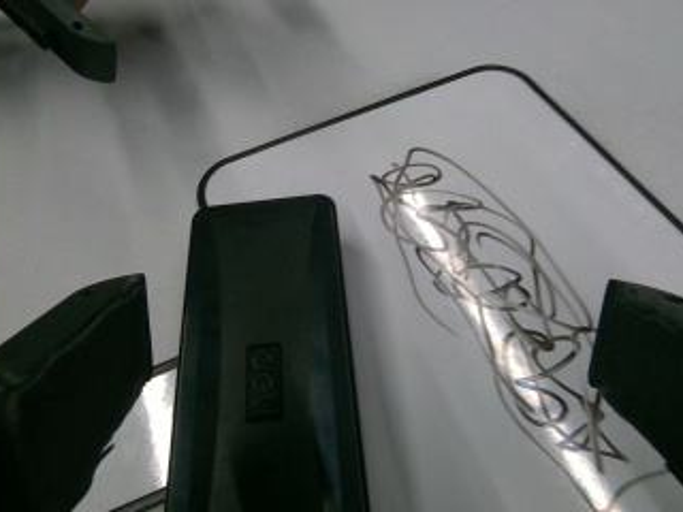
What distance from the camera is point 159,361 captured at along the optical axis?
16.3 centimetres

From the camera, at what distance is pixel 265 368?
0.126 metres

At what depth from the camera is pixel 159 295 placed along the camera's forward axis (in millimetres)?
177

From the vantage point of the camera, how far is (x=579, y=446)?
0.451 ft

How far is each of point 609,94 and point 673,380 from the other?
184 millimetres

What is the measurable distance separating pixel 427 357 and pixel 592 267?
0.223 feet

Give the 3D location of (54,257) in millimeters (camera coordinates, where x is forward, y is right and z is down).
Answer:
(190, -121, 0)

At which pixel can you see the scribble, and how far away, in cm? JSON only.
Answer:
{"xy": [489, 310], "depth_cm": 16.1}

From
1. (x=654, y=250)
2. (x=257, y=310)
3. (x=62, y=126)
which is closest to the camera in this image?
(x=257, y=310)

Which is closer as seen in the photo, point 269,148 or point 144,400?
point 144,400

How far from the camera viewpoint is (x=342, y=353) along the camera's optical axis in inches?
5.00

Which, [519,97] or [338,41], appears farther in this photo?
[338,41]

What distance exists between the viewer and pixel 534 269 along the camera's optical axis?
0.168 meters

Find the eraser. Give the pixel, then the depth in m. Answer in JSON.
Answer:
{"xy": [265, 361], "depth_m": 0.127}

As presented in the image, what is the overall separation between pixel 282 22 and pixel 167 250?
0.519ft

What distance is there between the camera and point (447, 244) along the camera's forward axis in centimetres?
17.6

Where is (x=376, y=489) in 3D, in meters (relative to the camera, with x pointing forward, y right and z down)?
(0.135, 0.010, 0.068)

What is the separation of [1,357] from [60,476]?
18 millimetres

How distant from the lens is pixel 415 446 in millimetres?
140
